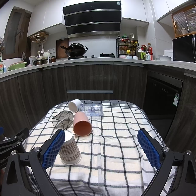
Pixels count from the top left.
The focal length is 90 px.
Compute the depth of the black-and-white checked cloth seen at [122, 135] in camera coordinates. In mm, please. 345
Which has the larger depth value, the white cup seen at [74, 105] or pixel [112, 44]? pixel [112, 44]
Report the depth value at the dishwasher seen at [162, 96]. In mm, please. 655
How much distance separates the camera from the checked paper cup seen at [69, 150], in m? 0.210
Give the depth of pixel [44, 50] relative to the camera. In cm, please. 148.5
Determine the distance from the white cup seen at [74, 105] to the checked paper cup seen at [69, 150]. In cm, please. 32.8
